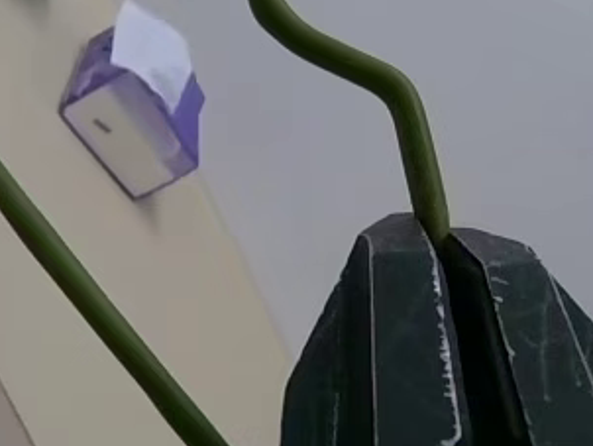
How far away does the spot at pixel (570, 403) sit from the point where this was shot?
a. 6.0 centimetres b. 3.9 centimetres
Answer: a
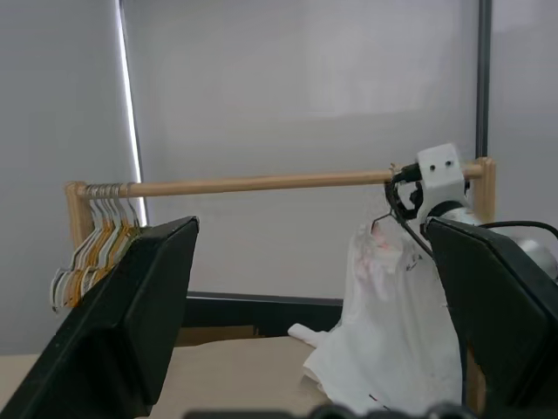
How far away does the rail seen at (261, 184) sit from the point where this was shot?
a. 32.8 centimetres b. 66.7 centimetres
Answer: b
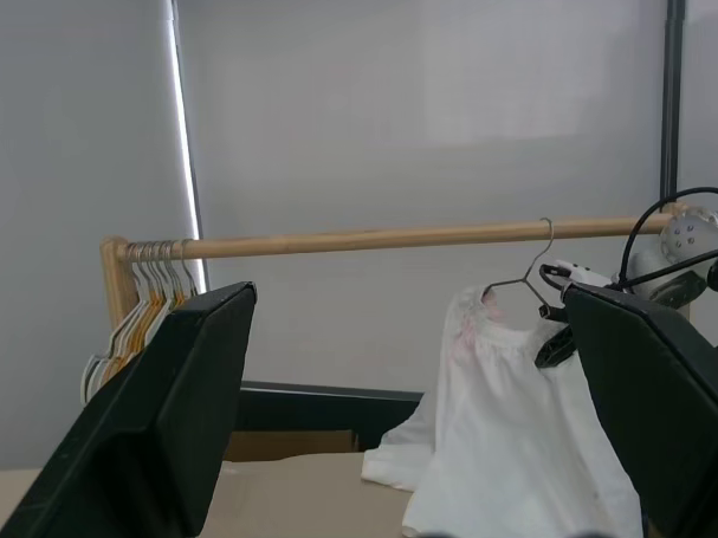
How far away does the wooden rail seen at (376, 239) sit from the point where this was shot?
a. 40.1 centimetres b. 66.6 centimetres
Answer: b
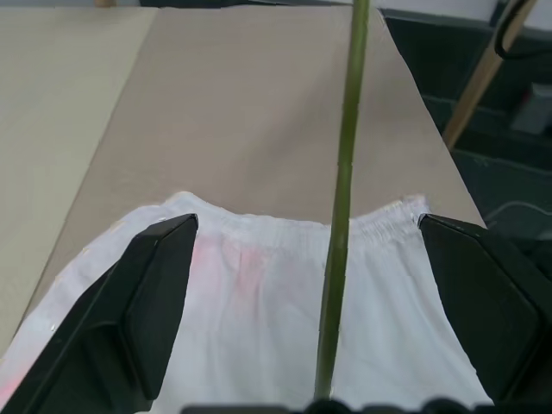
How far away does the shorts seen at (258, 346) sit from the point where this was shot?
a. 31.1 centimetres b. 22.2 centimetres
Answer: b
